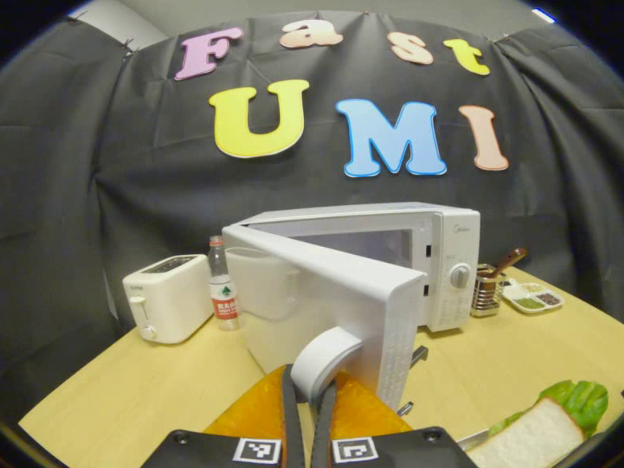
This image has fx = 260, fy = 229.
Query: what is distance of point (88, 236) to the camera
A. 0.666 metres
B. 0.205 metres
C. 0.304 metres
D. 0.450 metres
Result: A. 0.666 metres
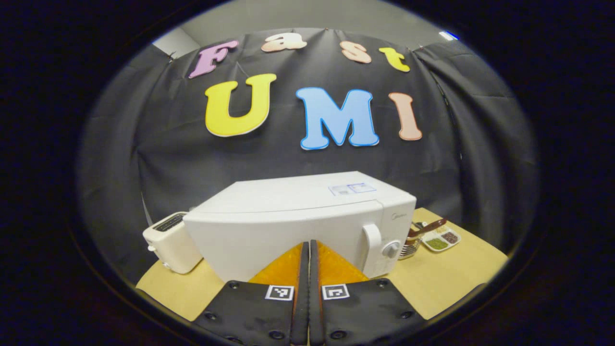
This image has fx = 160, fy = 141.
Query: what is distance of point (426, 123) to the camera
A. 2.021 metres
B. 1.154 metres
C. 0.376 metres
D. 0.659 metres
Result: D. 0.659 metres
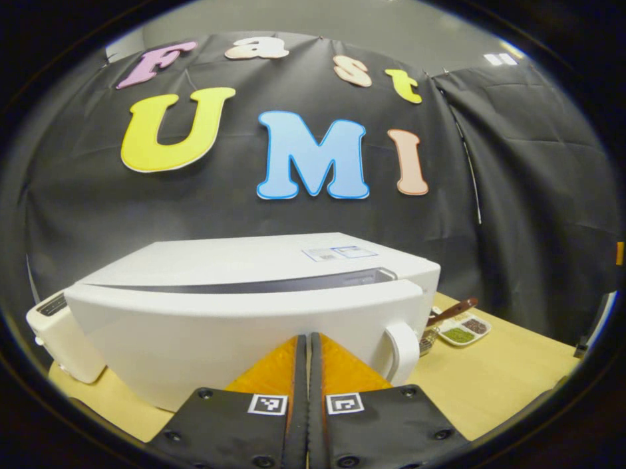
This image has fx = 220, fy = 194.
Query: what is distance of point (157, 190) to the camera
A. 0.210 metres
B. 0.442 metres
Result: B. 0.442 metres
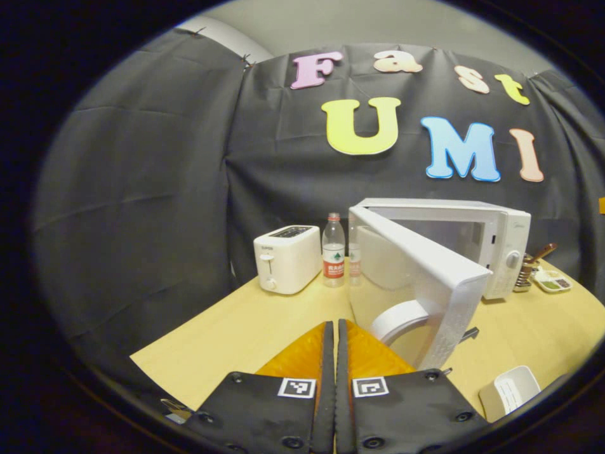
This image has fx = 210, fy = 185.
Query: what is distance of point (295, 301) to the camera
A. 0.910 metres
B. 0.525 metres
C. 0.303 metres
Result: B. 0.525 metres
